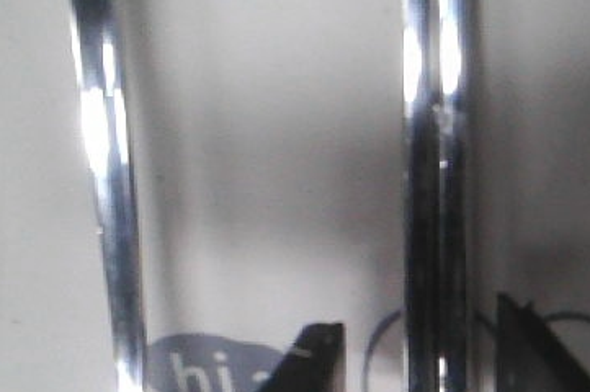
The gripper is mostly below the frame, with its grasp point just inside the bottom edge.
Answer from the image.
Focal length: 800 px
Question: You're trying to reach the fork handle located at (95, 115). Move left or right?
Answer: Left.

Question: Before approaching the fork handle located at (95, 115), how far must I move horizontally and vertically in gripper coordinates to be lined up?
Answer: Left 2.1 inches, up 1.3 inches.

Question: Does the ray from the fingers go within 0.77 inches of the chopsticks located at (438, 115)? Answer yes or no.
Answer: No.

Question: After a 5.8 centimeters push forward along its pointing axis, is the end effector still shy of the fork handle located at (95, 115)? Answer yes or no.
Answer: No.

